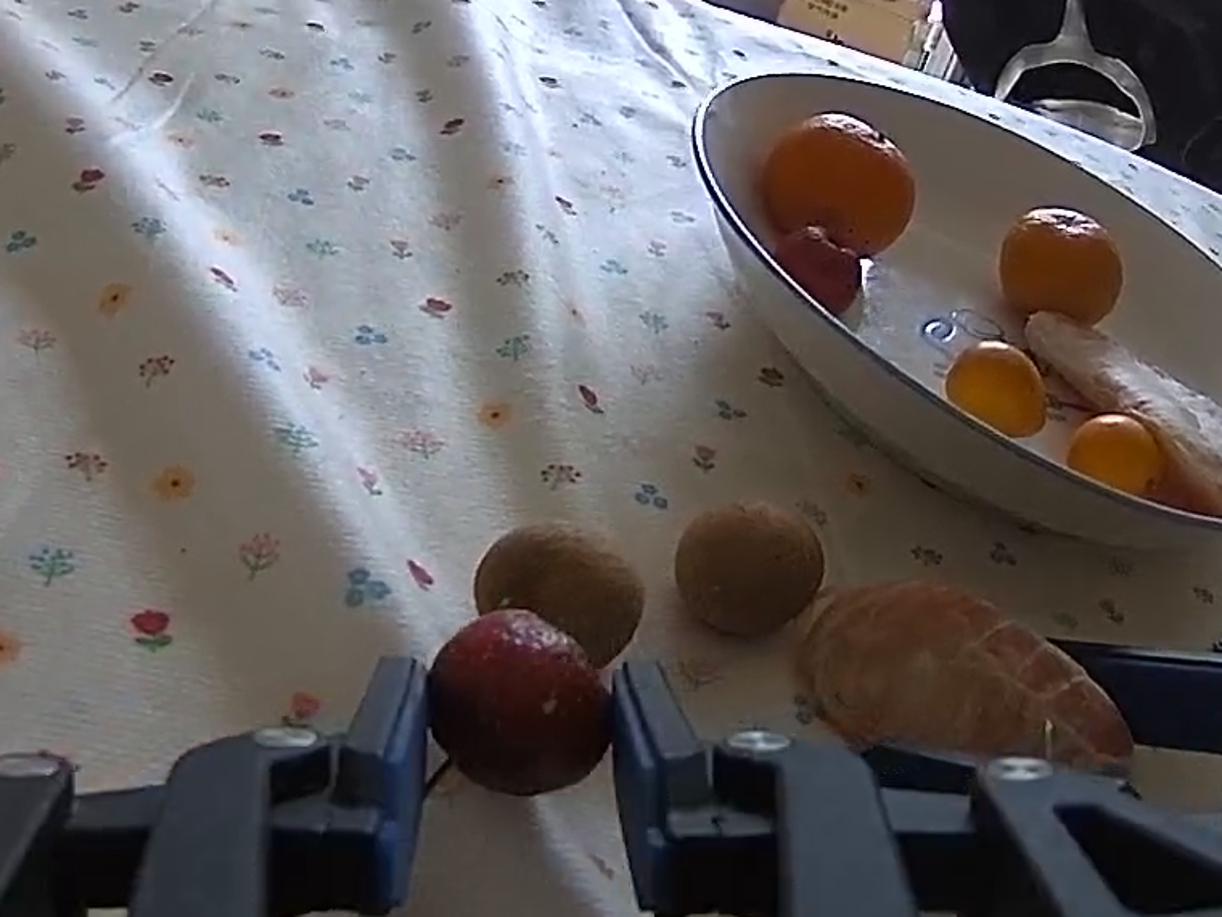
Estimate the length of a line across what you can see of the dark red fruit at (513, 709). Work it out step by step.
Actual size ≈ 2.1 cm
Edge pixels: (455, 761), (583, 648)
Apparent size = √((583 - 455)² + (761 - 648)²) = 171 px
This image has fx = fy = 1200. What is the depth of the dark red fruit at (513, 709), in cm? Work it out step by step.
Depth = focal length · actual size / apparent size = 1200 · 2.1 / 171 = 14.7 cm
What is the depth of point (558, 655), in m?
0.146
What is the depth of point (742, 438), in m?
0.273
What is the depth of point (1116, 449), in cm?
26.7
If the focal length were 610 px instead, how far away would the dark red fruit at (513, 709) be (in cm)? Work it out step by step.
Depth = focal length · actual size / apparent size = 610 · 2.1 / 171 = 7.5 cm
